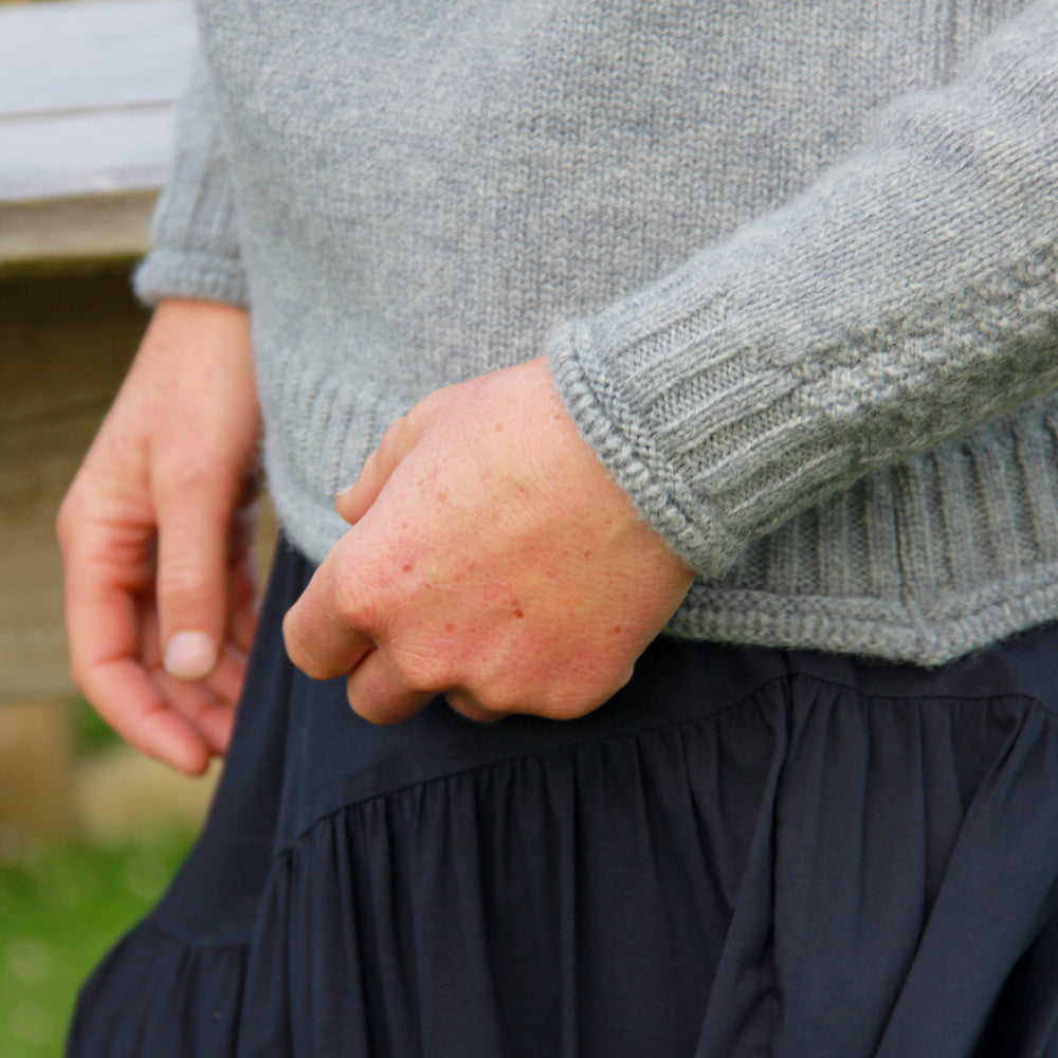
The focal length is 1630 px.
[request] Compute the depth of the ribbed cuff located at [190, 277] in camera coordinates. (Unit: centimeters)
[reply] 88.1cm from the camera.
